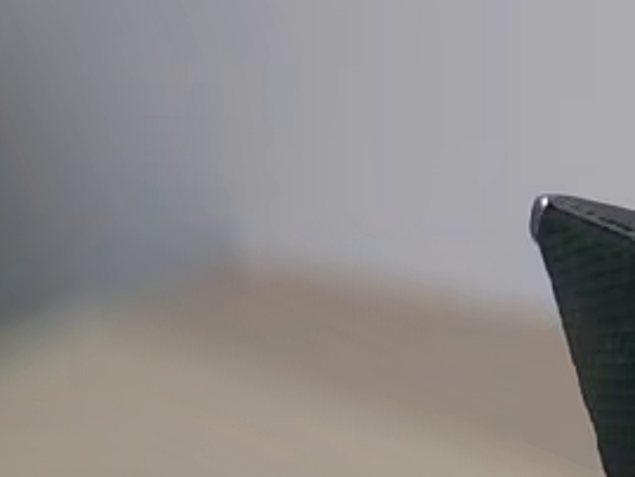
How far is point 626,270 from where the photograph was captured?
92mm

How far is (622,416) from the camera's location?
0.309 ft

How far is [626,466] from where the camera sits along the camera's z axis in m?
0.094

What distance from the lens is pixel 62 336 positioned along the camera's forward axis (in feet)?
2.735

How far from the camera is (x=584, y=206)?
0.341ft
